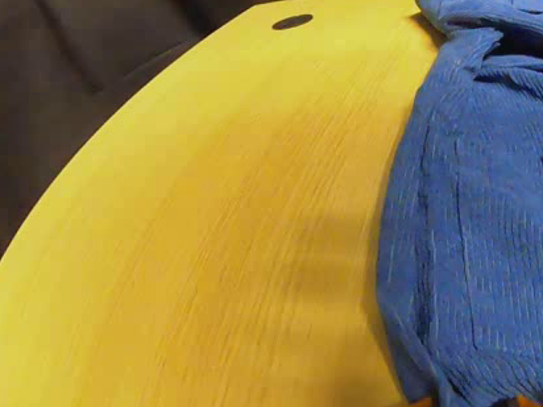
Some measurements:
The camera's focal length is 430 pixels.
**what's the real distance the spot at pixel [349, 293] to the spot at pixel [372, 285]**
about 0.011 m

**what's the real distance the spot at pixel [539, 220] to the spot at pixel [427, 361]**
about 0.087 m

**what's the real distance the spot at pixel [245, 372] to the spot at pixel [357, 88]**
about 0.231 m

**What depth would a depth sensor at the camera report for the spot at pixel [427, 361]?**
about 0.130 m

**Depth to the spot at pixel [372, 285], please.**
about 0.175 m

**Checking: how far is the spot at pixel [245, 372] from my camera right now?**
about 0.171 m

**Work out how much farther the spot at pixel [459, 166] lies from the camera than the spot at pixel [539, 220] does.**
about 0.041 m

